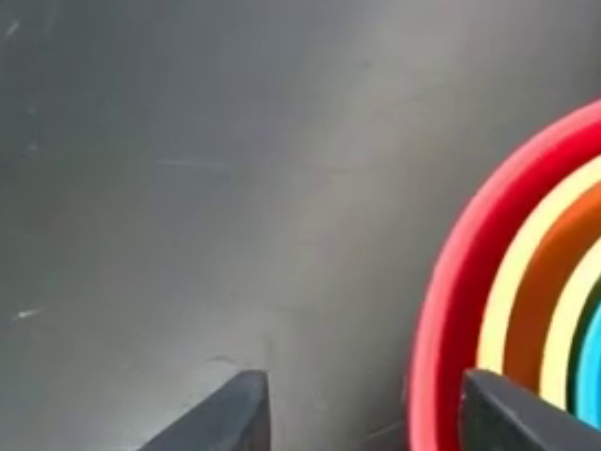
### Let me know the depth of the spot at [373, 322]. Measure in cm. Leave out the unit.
30.9

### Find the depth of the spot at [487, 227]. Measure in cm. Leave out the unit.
21.5

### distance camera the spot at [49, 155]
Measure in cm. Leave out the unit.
34.7

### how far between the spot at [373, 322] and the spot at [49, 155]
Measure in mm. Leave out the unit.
175

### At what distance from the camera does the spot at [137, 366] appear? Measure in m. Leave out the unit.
0.291

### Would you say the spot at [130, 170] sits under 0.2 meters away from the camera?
no

